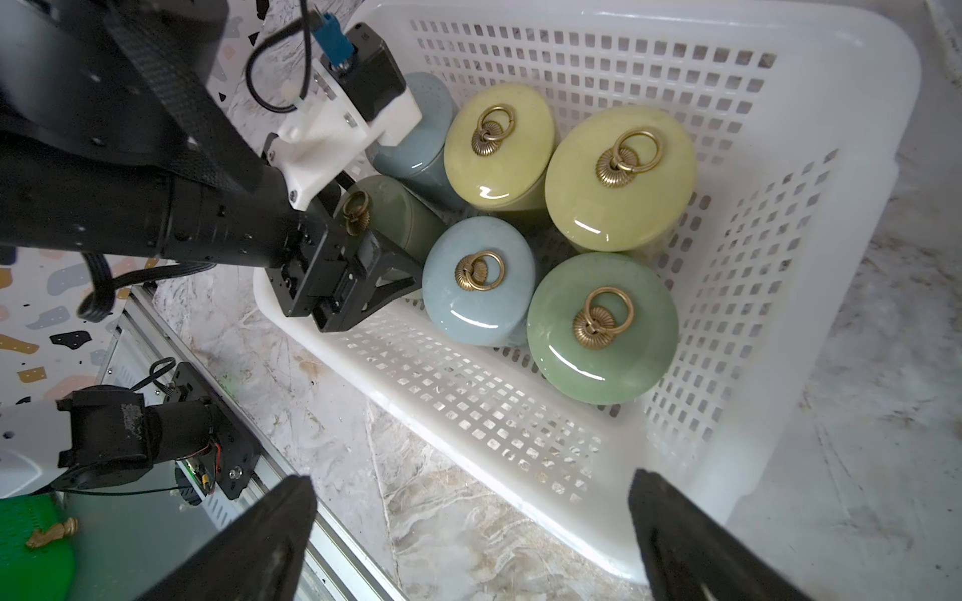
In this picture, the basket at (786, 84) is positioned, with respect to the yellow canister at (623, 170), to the right.
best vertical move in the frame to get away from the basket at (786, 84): down
